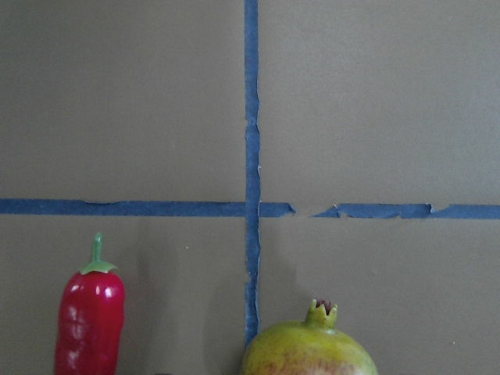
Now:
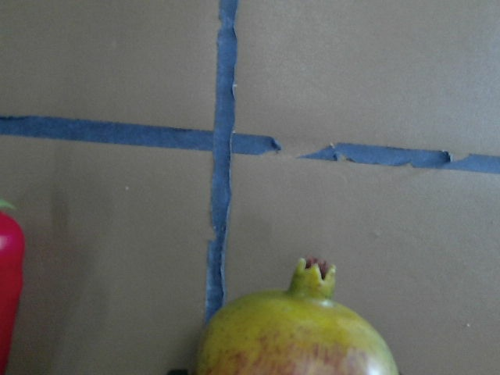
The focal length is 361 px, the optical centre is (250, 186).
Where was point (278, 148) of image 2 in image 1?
[294, 211]
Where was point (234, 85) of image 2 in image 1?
[259, 167]
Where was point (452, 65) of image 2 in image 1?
[432, 133]
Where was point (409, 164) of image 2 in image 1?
[399, 216]
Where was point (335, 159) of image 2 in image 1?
[338, 216]
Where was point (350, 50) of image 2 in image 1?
[346, 130]
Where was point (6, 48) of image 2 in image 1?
[103, 155]
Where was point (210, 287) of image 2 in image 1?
[248, 317]
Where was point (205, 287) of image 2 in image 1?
[244, 317]
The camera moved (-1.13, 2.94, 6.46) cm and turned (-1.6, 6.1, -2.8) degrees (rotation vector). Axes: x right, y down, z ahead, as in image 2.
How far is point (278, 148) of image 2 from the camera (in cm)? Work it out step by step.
Same point in image 1: (294, 211)
Lens distortion: small
Corrected for the turn = (294, 211) rotated by (1.6, -6.1, 2.8) degrees = (254, 202)
Shift in y = 202 - 148 = 54 px
Pixels from centre = 202 - 186 = 16 px
Depth = (focal length × move down - pixels from centre × move ahead) / shift = (361 × 2.94 - 16 × 6.46) / 54 = (1061.34 - 103.36) / 54 = 957.98 / 54 = 17.7 cm
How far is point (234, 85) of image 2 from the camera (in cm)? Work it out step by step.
Same point in image 1: (259, 167)
Lens distortion: small
Corrected for the turn = (259, 167) rotated by (1.6, -6.1, 2.8) degrees = (222, 156)
Shift in y = 156 - 85 = 71 px
Pixels from centre = 156 - 186 = -30 px
Depth = (focal length × move down - pixels from centre × move ahead) / shift = (361 × 2.94 - (-30) × 6.46) / 71 = (1061.34 - (-193.8)) / 71 = 1255.14 / 71 = 17.7 cm
